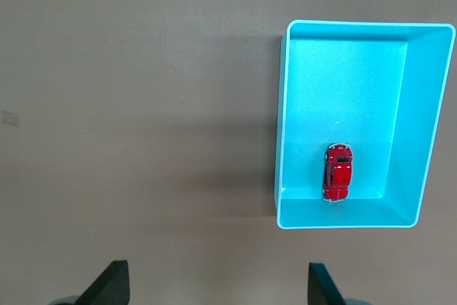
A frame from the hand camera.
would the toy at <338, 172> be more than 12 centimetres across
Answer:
no
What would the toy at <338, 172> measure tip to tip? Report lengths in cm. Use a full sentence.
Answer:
Measured end to end, the toy at <338, 172> is approximately 10.5 centimetres.
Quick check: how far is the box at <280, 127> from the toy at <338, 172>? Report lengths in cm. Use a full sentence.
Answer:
The estimated distance from the toy at <338, 172> to the box at <280, 127> is 14.9 centimetres.
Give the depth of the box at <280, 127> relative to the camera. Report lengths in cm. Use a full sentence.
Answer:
The distance from the camera to the box at <280, 127> is 48.6 centimetres.
